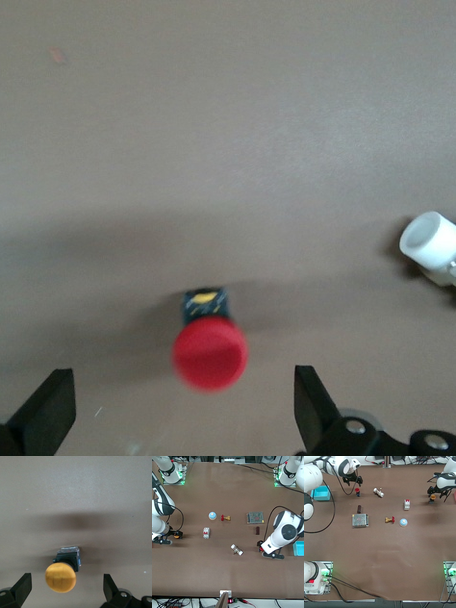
[request] The red cap seen at (x=210, y=354) - right of the hand or not? Return a boolean.
[reply] true
